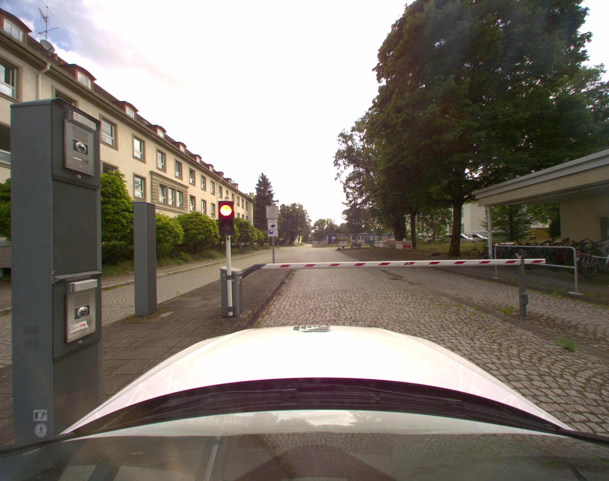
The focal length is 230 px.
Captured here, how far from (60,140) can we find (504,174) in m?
16.7

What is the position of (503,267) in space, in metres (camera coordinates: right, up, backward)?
(8.88, -1.28, -10.41)

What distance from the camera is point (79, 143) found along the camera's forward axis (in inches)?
55.0

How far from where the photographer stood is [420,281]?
9136 mm

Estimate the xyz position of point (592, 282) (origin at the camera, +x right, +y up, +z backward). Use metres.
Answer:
(8.26, -1.24, -6.64)

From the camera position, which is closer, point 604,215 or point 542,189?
point 542,189

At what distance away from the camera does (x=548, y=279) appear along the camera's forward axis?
730cm

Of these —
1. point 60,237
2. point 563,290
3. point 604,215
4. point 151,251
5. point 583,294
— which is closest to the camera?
point 60,237

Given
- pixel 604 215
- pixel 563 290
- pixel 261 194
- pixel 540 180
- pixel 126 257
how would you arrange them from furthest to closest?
pixel 261 194 → pixel 126 257 → pixel 604 215 → pixel 540 180 → pixel 563 290

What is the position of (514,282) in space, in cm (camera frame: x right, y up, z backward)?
(650, -136, -719)

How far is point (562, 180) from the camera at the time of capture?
794cm

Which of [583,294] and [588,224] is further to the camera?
[588,224]

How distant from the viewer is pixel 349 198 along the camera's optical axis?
4659cm

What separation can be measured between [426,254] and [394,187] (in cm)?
754

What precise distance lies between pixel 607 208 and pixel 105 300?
64.1ft

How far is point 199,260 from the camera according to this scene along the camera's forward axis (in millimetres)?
20377

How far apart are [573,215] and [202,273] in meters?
19.2

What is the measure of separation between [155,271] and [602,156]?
19.9 metres

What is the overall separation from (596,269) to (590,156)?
3574 mm

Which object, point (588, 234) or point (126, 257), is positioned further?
point (126, 257)

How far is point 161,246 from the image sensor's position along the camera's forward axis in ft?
61.0

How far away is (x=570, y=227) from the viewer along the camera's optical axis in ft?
37.2

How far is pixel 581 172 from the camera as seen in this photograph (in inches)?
290
